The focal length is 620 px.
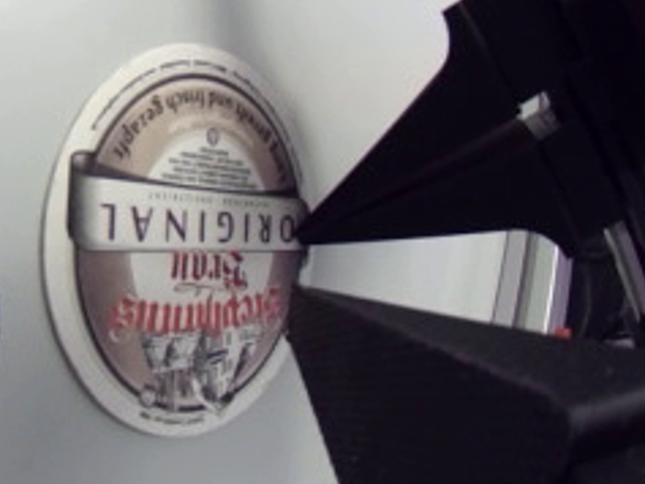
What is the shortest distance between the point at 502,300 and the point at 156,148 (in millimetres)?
316

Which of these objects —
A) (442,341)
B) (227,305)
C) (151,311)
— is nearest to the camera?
(442,341)

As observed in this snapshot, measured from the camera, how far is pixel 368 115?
229 mm

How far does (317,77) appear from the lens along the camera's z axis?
0.647 feet

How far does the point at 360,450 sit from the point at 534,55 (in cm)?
10.0

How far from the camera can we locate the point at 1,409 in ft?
0.349

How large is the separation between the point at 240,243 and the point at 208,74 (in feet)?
0.149

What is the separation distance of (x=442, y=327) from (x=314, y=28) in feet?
0.451

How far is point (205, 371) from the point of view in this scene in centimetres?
15.6

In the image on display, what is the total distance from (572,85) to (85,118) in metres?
0.115

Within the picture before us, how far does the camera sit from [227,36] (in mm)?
157

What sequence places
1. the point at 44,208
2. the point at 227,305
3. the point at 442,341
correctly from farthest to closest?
the point at 227,305 > the point at 44,208 > the point at 442,341

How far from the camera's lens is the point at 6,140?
0.339ft

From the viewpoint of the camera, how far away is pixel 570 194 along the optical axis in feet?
0.494

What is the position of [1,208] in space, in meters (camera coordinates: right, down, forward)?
(-0.059, -0.005, 0.103)

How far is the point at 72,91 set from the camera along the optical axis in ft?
0.379

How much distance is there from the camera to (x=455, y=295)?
321 millimetres

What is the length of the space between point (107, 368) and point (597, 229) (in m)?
0.125

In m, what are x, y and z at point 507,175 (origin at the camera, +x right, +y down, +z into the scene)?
(0.048, -0.015, 0.155)

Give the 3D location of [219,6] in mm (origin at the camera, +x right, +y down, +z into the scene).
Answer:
(-26, -62, 155)

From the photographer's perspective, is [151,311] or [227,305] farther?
[227,305]

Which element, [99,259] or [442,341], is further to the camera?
[99,259]
